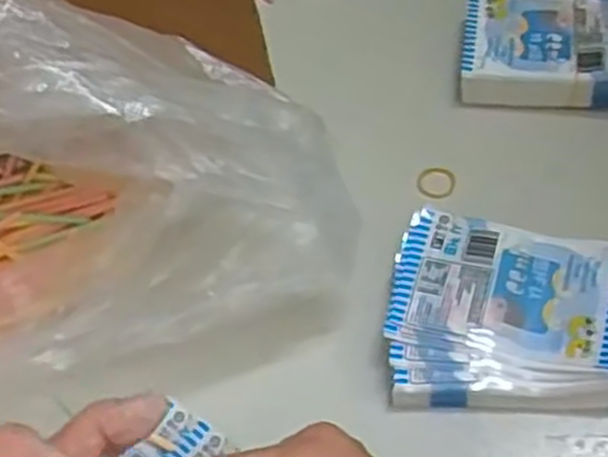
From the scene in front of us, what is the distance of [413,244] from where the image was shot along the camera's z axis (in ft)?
1.390

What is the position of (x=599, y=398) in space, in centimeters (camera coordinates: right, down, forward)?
(13.6, 7.9, 38.3)

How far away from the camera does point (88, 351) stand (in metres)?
0.398

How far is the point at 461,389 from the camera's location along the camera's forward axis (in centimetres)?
38.6

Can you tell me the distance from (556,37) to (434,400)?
0.745ft

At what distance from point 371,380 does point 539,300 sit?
0.296ft

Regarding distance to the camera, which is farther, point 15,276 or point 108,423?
point 15,276

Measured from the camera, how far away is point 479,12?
1.607 feet

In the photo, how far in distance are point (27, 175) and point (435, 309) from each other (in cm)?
23.8

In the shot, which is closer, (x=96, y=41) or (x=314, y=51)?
(x=96, y=41)

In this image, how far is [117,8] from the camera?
0.353 metres

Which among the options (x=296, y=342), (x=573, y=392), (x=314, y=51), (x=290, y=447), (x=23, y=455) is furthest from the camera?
(x=314, y=51)

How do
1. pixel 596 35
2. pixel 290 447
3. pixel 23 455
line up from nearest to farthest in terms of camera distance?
pixel 23 455, pixel 290 447, pixel 596 35

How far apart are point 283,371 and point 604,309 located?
15.6cm

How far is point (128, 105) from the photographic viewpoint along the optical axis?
0.279 metres

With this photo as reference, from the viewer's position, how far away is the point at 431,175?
469 mm

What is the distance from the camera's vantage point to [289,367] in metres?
0.416

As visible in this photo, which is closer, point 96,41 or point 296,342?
point 96,41

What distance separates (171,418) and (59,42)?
0.196m

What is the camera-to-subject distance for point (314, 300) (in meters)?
0.411

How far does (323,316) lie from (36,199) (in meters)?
0.177

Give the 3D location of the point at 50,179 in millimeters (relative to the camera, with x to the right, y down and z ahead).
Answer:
(-139, -27, 479)

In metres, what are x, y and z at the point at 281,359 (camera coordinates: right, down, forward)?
(-0.011, 0.064, 0.416)
